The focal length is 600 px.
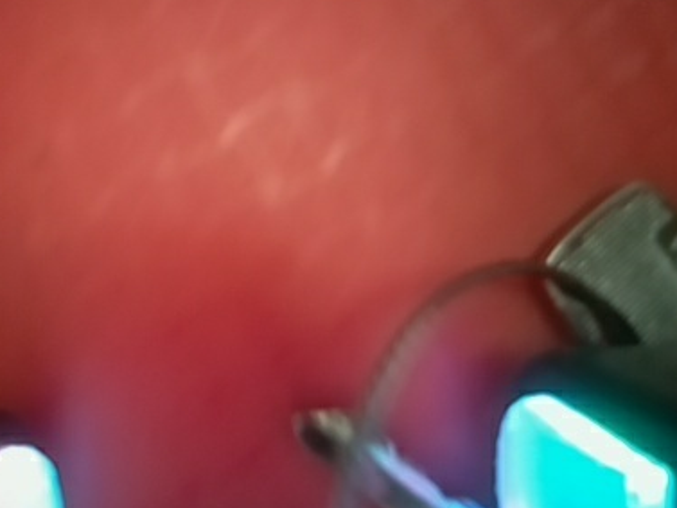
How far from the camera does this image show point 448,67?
0.274ft

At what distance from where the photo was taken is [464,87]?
0.084 metres

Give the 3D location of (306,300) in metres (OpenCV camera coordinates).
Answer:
(-0.004, 0.006, 0.079)

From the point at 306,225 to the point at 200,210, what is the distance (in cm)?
1.4

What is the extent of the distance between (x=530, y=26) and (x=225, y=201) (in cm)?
5.0

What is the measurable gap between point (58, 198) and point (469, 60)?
0.059m

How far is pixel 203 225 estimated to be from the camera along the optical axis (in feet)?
0.256

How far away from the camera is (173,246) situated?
77 mm

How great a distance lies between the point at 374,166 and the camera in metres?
0.082

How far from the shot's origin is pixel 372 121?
8.2cm

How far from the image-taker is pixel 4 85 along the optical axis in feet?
0.236

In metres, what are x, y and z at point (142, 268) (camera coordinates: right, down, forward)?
(-0.026, 0.002, 0.077)

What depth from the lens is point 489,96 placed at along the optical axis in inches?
3.34

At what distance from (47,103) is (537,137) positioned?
67 mm

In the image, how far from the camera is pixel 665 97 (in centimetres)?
8.9

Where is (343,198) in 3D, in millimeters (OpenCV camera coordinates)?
(1, -8, 81)
